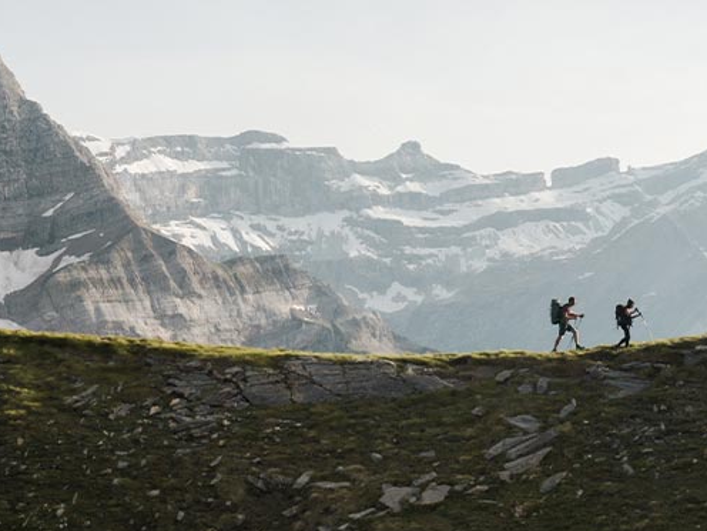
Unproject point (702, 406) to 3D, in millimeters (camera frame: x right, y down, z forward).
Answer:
(11608, 4700, 32678)

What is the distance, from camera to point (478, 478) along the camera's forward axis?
29.7 meters

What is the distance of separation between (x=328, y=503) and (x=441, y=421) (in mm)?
6810

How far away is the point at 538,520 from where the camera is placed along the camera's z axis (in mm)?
26657

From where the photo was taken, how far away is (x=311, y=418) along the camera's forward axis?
117 ft

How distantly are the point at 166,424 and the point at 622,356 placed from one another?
1747 centimetres

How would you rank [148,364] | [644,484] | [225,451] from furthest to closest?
[148,364] → [225,451] → [644,484]

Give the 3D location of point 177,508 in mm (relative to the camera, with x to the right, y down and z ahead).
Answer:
(-4941, 6924, 29816)

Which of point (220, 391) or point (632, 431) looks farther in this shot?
point (220, 391)

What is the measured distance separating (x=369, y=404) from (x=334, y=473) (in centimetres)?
581

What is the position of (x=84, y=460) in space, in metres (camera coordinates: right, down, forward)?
(-8.19, 5.99, 32.55)

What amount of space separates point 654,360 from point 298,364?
45.7 feet

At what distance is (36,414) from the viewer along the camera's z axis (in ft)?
116

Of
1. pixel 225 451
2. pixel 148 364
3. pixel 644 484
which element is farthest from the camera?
pixel 148 364

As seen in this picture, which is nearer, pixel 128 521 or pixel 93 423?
pixel 128 521

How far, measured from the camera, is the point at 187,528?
94.7 ft

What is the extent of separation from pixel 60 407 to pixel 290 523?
11.3 metres

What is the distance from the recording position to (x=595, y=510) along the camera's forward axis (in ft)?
87.5

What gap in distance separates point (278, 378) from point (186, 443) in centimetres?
595

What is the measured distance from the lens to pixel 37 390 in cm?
3734

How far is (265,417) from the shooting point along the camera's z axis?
117 ft

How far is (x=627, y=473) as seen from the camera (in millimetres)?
28453

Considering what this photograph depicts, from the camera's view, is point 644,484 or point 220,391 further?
point 220,391
